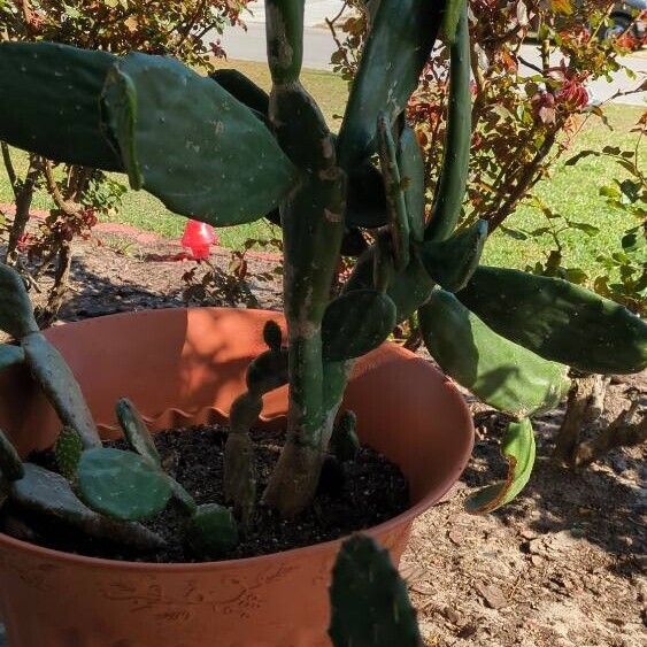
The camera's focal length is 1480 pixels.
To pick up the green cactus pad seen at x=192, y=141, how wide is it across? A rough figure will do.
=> 0.1 meters
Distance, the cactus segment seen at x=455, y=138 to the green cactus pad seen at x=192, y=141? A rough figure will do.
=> 0.3 meters
